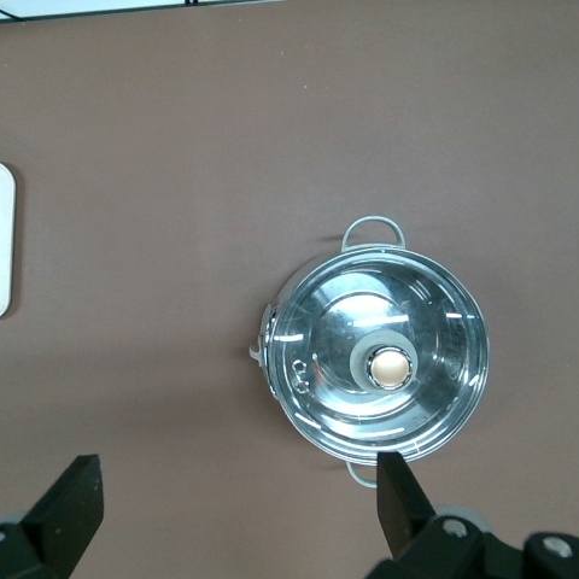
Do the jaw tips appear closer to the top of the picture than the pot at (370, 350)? No.
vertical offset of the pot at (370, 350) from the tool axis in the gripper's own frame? Down by 3.5 cm.
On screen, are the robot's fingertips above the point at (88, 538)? Yes.
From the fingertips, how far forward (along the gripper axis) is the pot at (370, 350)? Approx. 30.2 cm.
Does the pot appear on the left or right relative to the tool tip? Right.
